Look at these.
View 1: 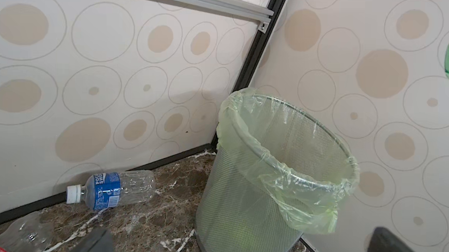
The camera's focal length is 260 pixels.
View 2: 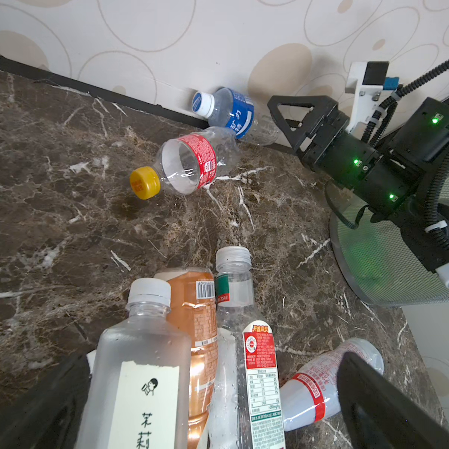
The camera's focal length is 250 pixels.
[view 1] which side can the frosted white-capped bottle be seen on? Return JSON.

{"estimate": "left"}

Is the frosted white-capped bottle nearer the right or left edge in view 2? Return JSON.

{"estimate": "left"}

